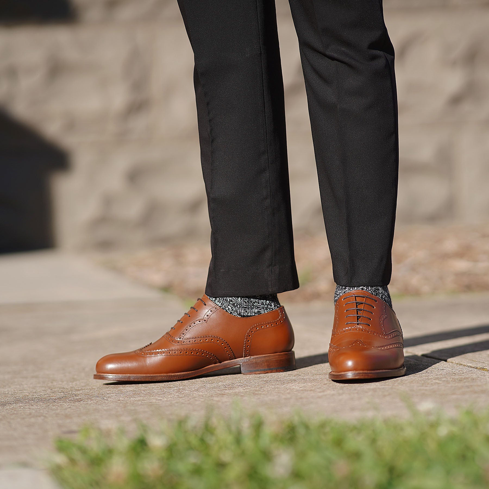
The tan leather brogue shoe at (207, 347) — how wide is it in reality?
0.11 m.
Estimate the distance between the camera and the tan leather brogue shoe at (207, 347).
1.41 m.
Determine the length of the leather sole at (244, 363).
0.29 m.
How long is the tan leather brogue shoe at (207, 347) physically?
0.29 m.
